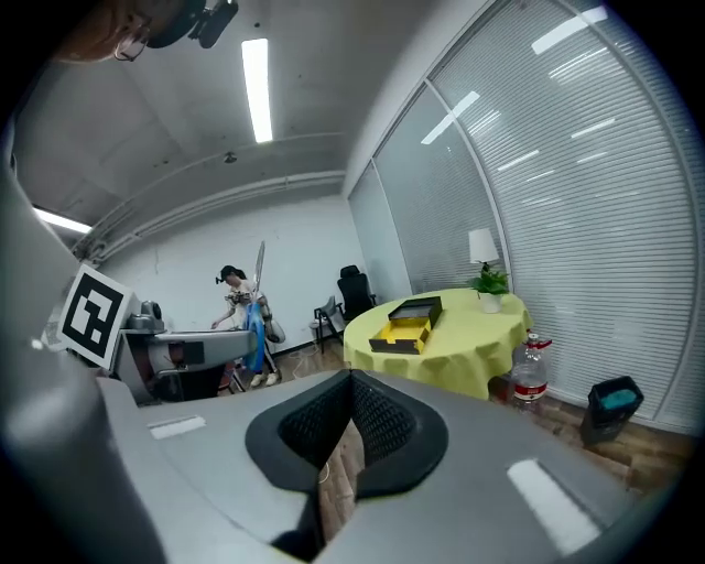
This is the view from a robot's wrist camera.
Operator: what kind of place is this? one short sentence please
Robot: it's an indoor room that looks like an office or lab, with a wooden-looking floor and glass panels with blinds.
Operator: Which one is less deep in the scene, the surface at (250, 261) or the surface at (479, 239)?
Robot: the surface at (479, 239)
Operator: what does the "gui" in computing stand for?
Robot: graphical user interface
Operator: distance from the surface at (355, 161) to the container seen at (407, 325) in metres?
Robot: 2.45 metres
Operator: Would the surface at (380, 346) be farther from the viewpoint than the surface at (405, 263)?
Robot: no
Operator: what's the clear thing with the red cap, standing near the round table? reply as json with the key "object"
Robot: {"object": "plastic bottle"}
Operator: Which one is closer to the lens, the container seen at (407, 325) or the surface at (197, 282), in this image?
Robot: the container seen at (407, 325)
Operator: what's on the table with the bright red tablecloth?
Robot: the tablecloth is actually yellow-green; there's an open box, a lamp and a plant on it
